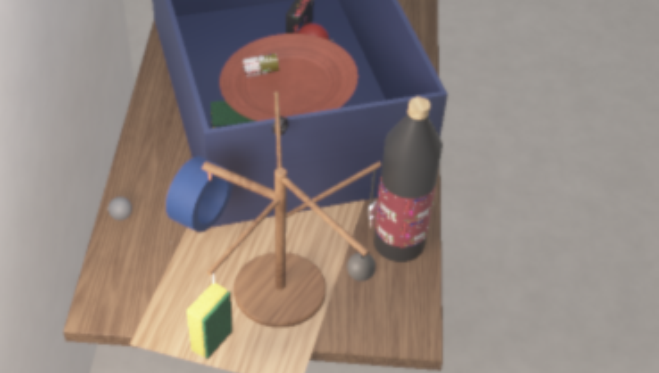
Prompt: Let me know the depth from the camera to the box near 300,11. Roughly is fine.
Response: 2.0 metres

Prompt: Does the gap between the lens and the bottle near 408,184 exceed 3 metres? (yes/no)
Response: no

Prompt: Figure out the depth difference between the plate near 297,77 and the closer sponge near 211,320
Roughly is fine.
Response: 0.5 metres

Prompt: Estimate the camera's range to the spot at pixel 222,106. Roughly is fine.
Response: 1.9 metres

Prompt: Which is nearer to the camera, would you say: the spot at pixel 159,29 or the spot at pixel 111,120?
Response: the spot at pixel 159,29

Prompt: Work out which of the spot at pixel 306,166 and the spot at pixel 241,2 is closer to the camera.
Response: the spot at pixel 306,166

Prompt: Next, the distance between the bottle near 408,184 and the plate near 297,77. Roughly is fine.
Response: 0.4 metres

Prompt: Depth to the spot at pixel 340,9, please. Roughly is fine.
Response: 2.1 metres

